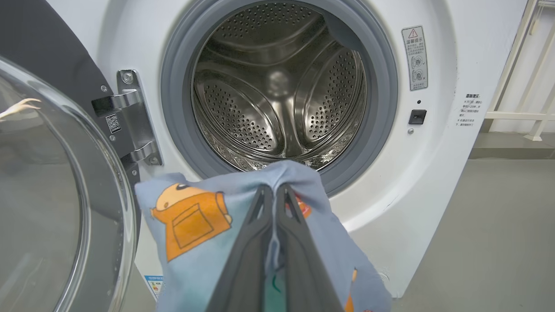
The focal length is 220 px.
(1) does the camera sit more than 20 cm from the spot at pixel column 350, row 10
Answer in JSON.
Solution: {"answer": true}
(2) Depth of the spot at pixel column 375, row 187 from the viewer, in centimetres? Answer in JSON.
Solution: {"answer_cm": 37}
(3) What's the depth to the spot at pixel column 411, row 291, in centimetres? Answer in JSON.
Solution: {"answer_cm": 54}
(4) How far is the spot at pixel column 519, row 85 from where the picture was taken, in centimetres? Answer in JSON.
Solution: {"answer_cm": 110}
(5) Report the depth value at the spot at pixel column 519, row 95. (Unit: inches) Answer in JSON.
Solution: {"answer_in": 44}
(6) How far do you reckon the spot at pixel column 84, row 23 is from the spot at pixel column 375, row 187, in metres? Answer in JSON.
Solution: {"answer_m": 0.45}
